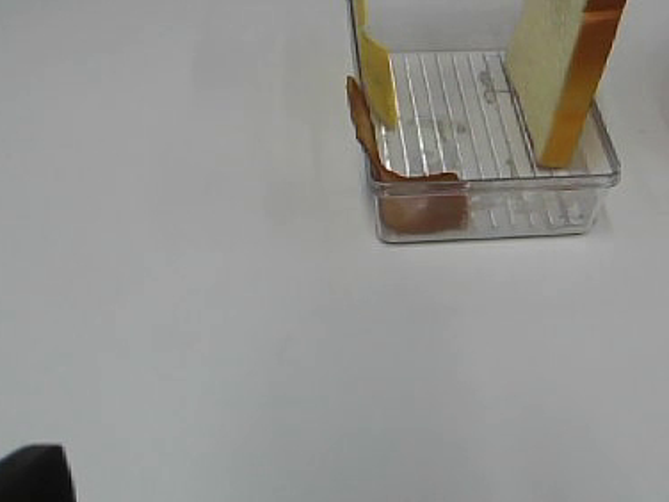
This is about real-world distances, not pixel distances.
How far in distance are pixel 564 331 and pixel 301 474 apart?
0.502ft

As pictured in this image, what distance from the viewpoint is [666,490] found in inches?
14.99

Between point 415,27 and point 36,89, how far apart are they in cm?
24.3

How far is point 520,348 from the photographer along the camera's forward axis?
0.434m

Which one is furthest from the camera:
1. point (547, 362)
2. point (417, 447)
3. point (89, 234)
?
point (89, 234)

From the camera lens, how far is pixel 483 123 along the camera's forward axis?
21.58 inches

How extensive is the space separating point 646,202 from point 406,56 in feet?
0.631

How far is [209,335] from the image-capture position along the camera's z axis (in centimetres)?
44.2

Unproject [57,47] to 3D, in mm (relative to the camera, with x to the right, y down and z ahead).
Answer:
(-178, -132, 596)

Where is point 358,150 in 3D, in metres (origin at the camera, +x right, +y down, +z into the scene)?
(0.015, -0.061, 0.533)

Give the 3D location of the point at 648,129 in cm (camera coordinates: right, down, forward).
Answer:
(19.9, -7.8, 54.6)

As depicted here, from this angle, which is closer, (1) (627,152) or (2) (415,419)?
(2) (415,419)

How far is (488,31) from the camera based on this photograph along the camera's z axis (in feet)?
1.935

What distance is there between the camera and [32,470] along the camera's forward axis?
0.110 m

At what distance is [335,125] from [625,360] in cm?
22.9

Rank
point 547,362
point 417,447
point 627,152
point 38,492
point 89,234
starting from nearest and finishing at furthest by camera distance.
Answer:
point 38,492
point 417,447
point 547,362
point 89,234
point 627,152

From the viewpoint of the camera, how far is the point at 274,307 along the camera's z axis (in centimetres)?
45.3

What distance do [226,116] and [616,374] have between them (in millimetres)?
282

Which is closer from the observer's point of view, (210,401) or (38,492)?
(38,492)

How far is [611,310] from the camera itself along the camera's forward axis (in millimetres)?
450

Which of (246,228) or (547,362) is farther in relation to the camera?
(246,228)

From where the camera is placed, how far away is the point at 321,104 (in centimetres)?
56.1

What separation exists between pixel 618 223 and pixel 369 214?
0.143 metres
